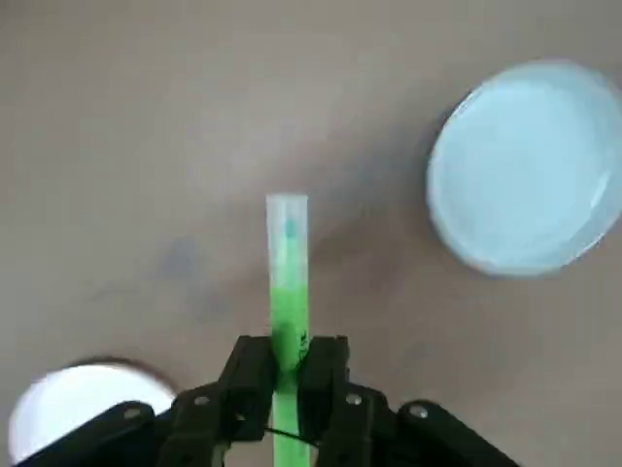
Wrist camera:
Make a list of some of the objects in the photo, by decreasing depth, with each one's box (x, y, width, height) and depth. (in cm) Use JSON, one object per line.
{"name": "white round lid", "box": [9, 364, 166, 99], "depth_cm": 38.0}
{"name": "white round lid", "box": [428, 61, 194, 214], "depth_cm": 34.6}

